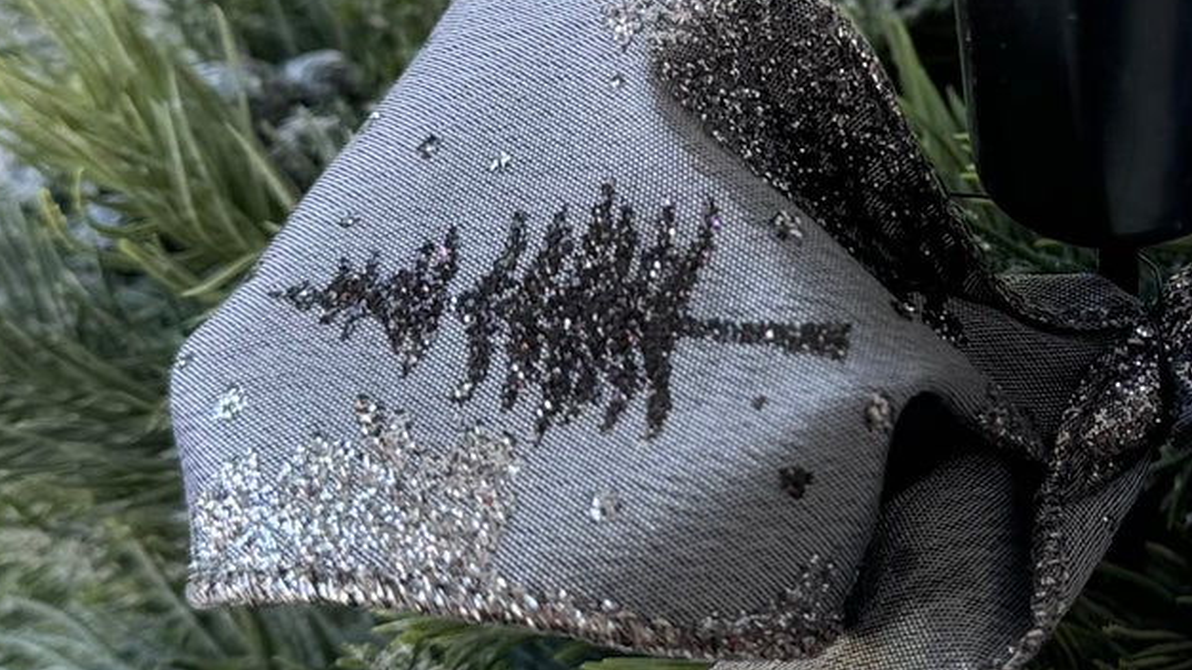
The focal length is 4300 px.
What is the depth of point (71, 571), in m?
0.415
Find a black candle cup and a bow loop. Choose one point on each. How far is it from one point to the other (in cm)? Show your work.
Black candle cup: at (1114, 21), depth ≈ 32.6 cm
Bow loop: at (600, 324), depth ≈ 32.9 cm
Offset across the image ≈ 4.6 cm
Depth offset = 32.9 - 32.6 = 0.3 cm
Straight-line distance = sqrt(offset across the image^2 + depth offset^2) = sqrt(4.6^2 + 0.3^2) = 4.6 cm
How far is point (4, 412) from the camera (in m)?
0.400
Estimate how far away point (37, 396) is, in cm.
40.2
